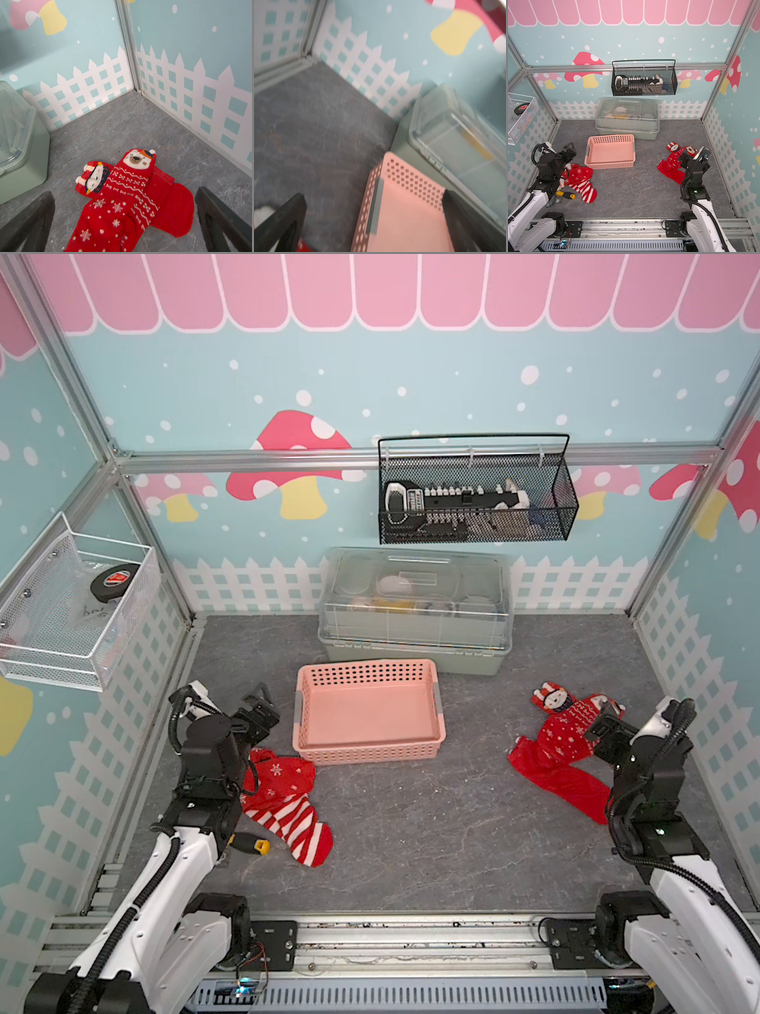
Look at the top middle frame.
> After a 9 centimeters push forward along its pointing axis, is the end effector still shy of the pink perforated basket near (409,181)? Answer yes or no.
yes
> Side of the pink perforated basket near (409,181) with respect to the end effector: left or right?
right
